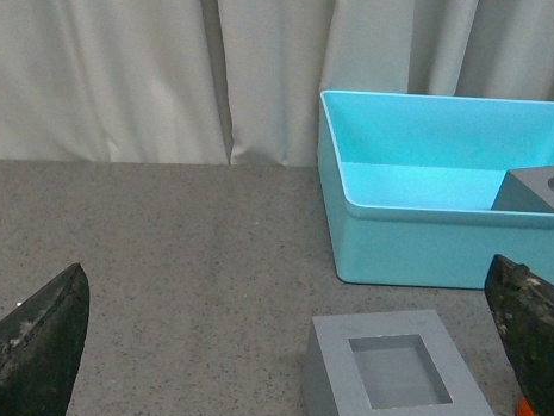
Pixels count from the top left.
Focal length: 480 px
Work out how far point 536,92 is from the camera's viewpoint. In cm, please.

About 63.9 cm

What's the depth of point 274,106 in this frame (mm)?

About 584 mm

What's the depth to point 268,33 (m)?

About 0.521 m

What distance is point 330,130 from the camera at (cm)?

About 51.1 cm

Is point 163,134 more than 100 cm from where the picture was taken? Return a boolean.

False

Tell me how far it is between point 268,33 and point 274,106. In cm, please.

About 9.3 cm

